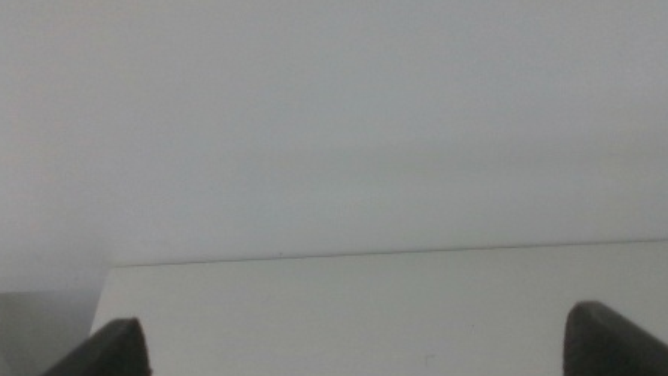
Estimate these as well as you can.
(1) between the spot at (23, 232) and the spot at (458, 56) which is further from camera
Solution: the spot at (23, 232)
(2) Tell me the distance from the camera to the spot at (524, 74). A rough figure will do.
Solution: 22 inches
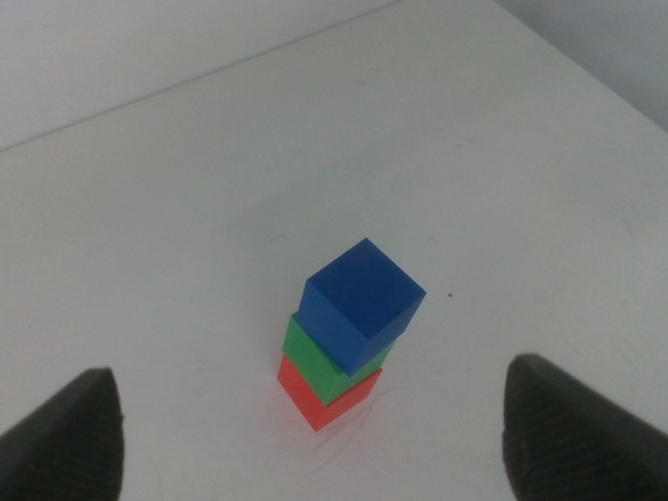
(3) Tell me the distance from the camera to the spot at (134, 56). A rough figure will do.
Solution: 23 inches
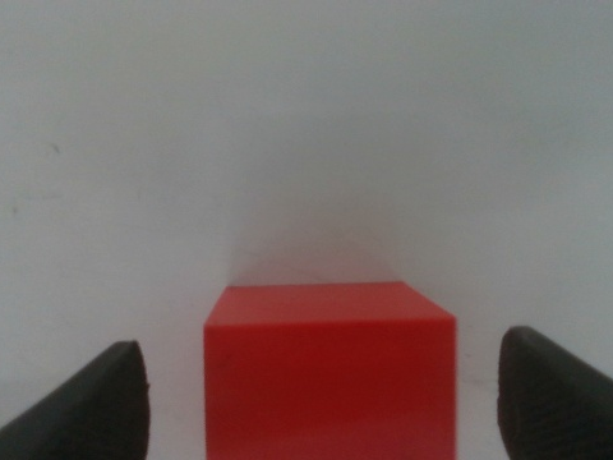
(4) Tell me the distance from the camera to the spot at (141, 220). A rough figure will do.
Solution: 7 inches
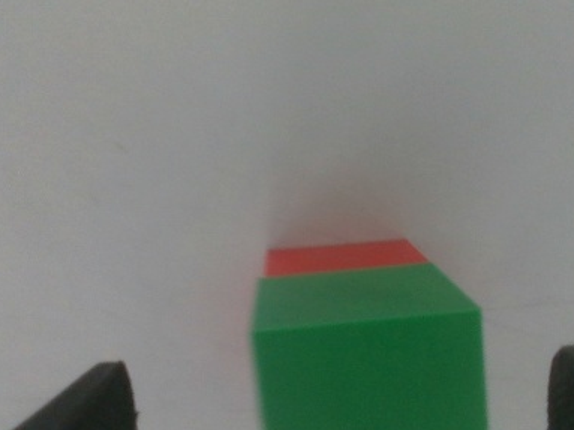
(5) Tell me the distance from the camera to the spot at (496, 285). A rough figure will do.
Solution: 9 inches
